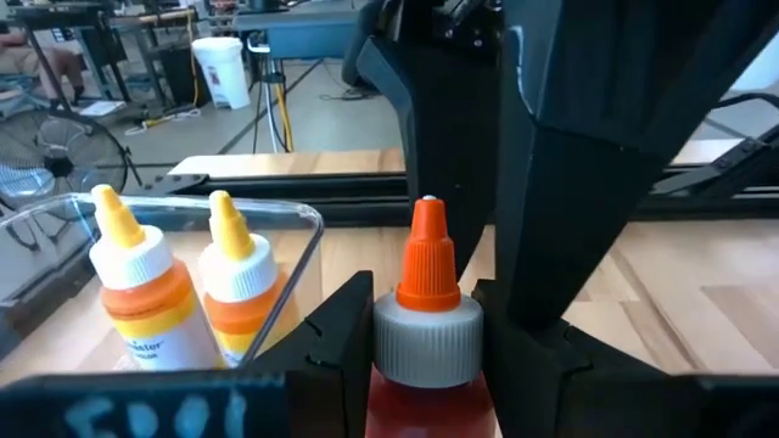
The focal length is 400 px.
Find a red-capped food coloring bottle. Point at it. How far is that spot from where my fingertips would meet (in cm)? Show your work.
Where the fingertips would meet: pixel (429, 293), depth ≈ 11.0 cm
Red-capped food coloring bottle: pixel (429, 399), depth ≈ 8.4 cm
Ahead = object depth - fingertip depth = 8.4 - 11.0 = -2.6 cm
Right of the fingertips ≈ -0.2 cm
Down from the fingertips ≈ 1.8 cm
Total distance = √(ahead² + right² + down²) = √((-2.6)² + (-0.2)² + 1.8²) = 3.2 cm
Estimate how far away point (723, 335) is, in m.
0.22
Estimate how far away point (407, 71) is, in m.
0.11
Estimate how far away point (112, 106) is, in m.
3.70
